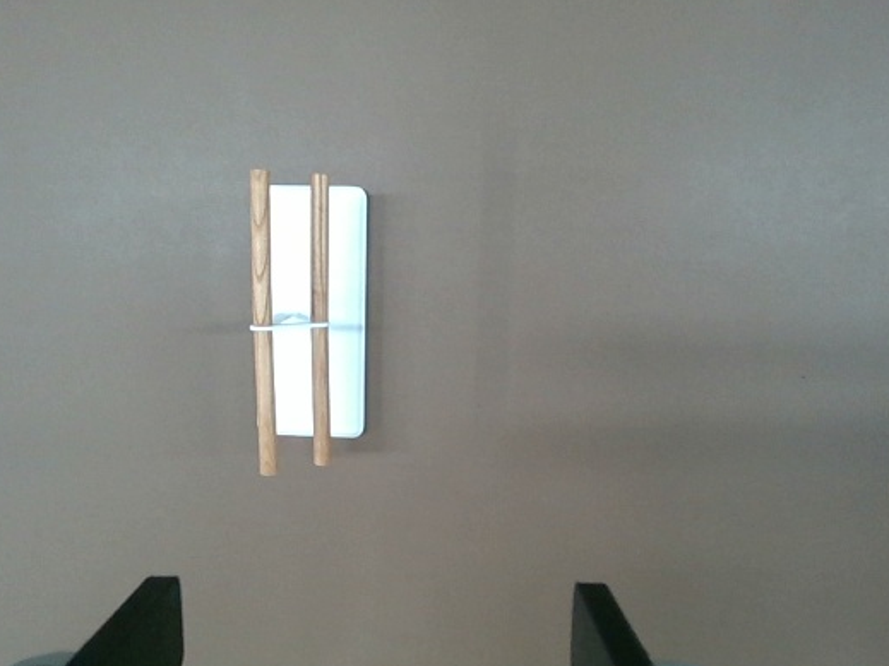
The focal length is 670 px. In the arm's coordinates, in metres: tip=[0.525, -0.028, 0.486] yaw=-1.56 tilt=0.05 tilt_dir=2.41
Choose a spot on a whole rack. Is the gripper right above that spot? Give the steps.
Whole rack: at (316, 321)
Where the gripper would land: (426, 371)
Gap right in the picture ~ -0.089 m
Gap up in the picture ~ 0.056 m
Picture right, in the arm's axes = (cos(yaw), sin(yaw)) = (cos(-1.56), sin(-1.56)) = (0.011, -1.000)
Picture up, in the arm's axes = (-sin(yaw), cos(yaw)) = (1.000, 0.011)
Move = gap right * picture right + gap up * picture up = -0.089 * (0.011, -1.000) + 0.056 * (1.000, 0.011) = (0.055, 0.090) m
Target = tip + move = (0.525, -0.028) + (0.055, 0.090) = (0.580, 0.062) m
Distance to move = sqrt(0.055**2 + 0.090**2) = 0.105 m
Lined up (within 0.02 m)? 0.105 >= 0.02, so no
